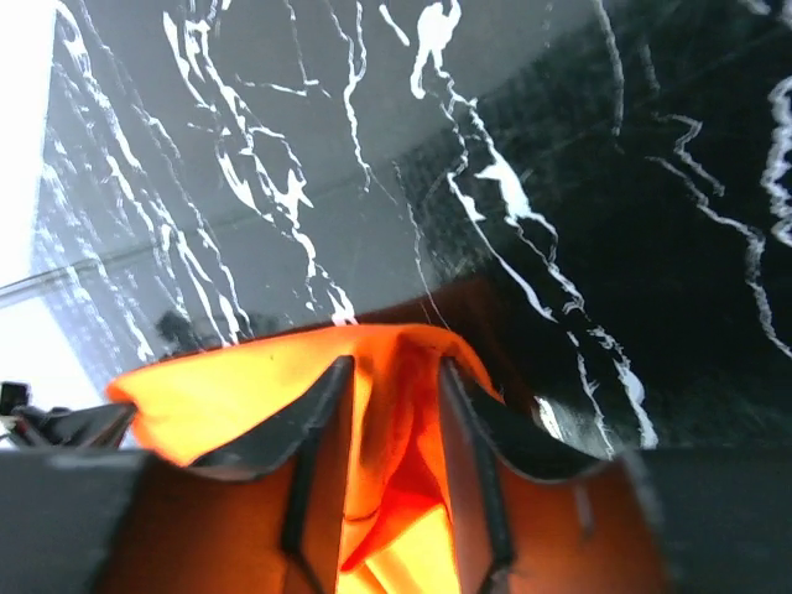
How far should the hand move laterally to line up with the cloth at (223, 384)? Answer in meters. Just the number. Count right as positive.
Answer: -0.108
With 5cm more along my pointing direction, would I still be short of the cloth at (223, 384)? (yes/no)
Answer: yes
